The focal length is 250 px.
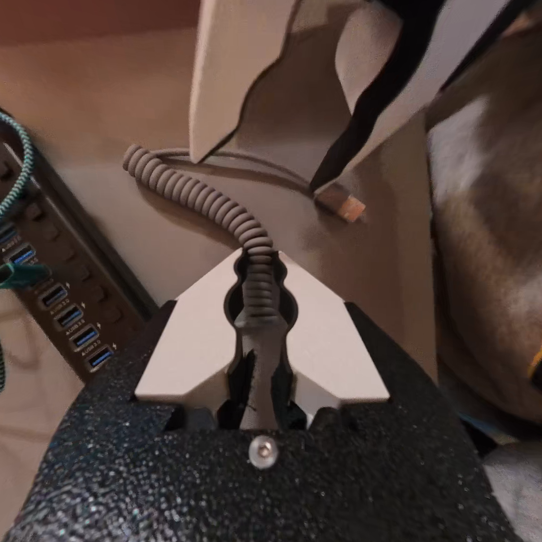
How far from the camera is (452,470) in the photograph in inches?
2.00

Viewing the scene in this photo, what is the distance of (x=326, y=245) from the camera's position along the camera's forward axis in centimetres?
16.1

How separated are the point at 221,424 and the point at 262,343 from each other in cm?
5.5

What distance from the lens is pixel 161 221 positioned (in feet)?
0.506

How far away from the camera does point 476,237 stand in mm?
203

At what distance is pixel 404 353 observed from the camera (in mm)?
76

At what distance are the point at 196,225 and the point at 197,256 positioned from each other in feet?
0.065

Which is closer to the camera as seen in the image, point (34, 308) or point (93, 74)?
point (34, 308)

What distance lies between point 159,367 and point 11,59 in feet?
0.723

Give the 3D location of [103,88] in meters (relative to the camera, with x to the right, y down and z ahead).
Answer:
(-0.105, -0.114, 0.155)

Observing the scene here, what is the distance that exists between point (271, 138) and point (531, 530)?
0.980 feet

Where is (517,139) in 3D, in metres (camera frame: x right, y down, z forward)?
(0.185, -0.099, 0.200)

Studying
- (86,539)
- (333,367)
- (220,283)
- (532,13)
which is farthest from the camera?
(532,13)

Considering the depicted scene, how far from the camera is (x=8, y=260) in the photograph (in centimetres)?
12.5

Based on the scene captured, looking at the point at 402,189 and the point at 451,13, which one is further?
the point at 402,189

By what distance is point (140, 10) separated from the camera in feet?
0.521

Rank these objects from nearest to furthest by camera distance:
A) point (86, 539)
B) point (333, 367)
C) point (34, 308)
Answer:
1. point (86, 539)
2. point (333, 367)
3. point (34, 308)

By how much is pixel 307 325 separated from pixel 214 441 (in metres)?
0.045

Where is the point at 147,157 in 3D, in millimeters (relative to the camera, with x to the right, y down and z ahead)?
(-72, -66, 145)

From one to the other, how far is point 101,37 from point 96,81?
0.028 m

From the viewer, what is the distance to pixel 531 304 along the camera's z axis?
174mm

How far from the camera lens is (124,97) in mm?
156

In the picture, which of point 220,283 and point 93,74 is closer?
point 220,283
